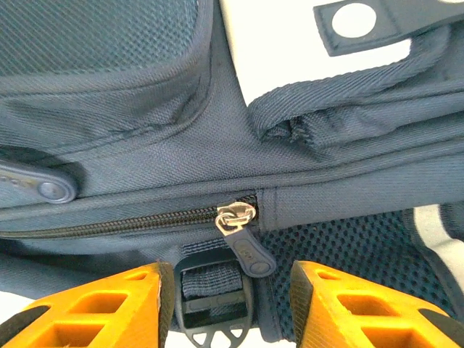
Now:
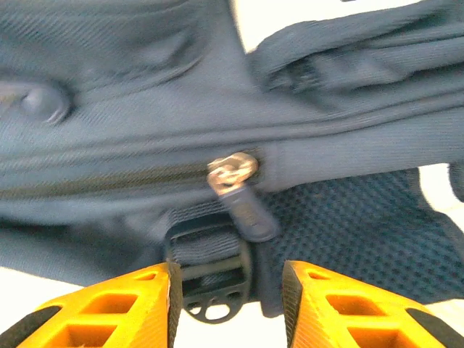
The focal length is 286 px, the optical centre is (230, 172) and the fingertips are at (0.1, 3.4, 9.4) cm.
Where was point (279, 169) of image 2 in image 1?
[276, 213]
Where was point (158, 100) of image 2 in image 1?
[163, 154]
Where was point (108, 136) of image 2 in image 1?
[119, 187]
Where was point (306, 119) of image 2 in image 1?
[300, 168]
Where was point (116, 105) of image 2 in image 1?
[124, 160]
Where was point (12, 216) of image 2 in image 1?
[38, 248]
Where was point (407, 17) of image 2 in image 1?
[393, 81]
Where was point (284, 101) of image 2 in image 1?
[280, 152]
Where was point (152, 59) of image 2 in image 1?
[157, 119]
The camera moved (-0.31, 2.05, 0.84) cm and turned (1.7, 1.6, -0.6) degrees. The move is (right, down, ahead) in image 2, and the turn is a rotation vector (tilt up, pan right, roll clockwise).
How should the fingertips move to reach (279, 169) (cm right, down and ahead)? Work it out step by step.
Match in image 1: (276, 213)
Lens distortion: small
Without the rotation = (276, 213) rotated by (-1.7, -1.6, 0.6) degrees = (268, 222)
Shift in y = 222 - 169 = 53 px
Pixels from centre = 222 - 172 = 50 px
Depth = (focal length * move down - pixels from centre * move ahead) / shift = (286 * 2.05 - 50 * 0.84) / 53 = (586.3 - 42) / 53 = 544.3 / 53 = 10.3 cm
Right of the camera = (x - centre x) * depth / focal length = (279 - 230) * 10.3 / 286 = 1.8 cm
Down from the camera = (y - centre y) * depth / focal length = (169 - 172) * 10.3 / 286 = -0.1 cm
From the fingertips = (right, down, depth) - fingertips = (1.8, -0.1, 10.3) - (0.1, 3.4, 9.4) = (1.7, -3.5, 0.9) cm
Between the fingers? no
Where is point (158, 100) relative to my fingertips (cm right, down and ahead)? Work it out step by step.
Match in image 1: (163, 154)
Lens distortion: small
Without the rotation = (163, 154) rotated by (-1.7, -1.6, 0.6) degrees = (155, 162)
Shift in y = 162 - 100 = 62 px
Pixels from centre = 162 - 172 = -10 px
Depth = (focal length * move down - pixels from centre * move ahead) / shift = (286 * 2.05 - (-10) * 0.84) / 62 = (586.3 - (-8.4)) / 62 = 594.7 / 62 = 9.6 cm
Right of the camera = (x - centre x) * depth / focal length = (158 - 230) * 9.6 / 286 = -2.4 cm
Down from the camera = (y - centre y) * depth / focal length = (100 - 172) * 9.6 / 286 = -2.4 cm
From the fingertips = (right, down, depth) - fingertips = (-2.4, -2.4, 9.6) - (0.1, 3.4, 9.4) = (-2.5, -5.8, 0.2) cm
Between the fingers? no
